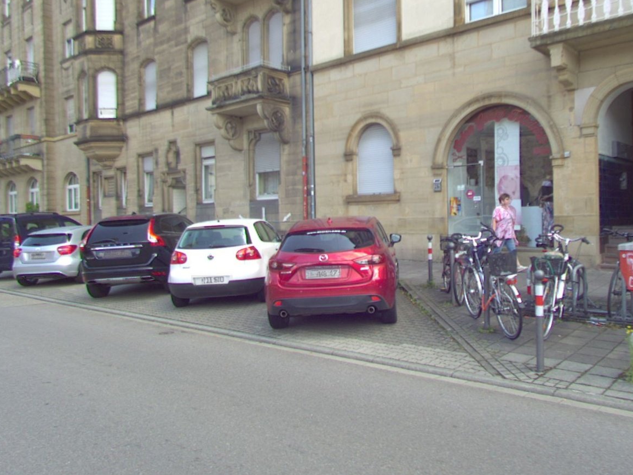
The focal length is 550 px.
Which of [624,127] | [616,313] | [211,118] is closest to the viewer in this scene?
[616,313]

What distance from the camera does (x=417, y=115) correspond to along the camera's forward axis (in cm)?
1316

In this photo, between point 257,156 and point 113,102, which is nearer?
point 257,156

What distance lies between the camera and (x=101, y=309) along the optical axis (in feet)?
34.8

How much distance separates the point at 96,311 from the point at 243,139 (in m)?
8.88

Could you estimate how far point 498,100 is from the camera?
11609 millimetres

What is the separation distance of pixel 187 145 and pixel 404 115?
9.85 m

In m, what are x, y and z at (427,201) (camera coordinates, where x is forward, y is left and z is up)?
(13.03, -2.70, 0.84)

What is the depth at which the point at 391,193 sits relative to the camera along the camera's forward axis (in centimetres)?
1409

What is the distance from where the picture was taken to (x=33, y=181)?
30.9 m

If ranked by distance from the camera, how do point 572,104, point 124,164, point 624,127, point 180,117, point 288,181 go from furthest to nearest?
point 124,164 > point 180,117 > point 288,181 > point 624,127 > point 572,104

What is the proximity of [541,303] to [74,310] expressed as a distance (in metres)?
8.57

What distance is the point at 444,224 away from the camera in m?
12.8

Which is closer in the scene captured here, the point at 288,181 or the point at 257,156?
the point at 288,181

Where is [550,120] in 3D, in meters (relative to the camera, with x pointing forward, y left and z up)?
(10.77, -4.81, 2.33)

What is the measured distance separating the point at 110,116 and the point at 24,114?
7299 mm

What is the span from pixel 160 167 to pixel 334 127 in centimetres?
935

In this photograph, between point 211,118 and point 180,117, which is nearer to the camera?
point 211,118

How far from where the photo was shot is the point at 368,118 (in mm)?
14250

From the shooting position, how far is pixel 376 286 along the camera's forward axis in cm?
682

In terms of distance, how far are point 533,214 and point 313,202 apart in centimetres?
632

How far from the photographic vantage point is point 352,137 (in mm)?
14710

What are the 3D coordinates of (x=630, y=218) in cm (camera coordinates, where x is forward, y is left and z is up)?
(1204, -727, 41)
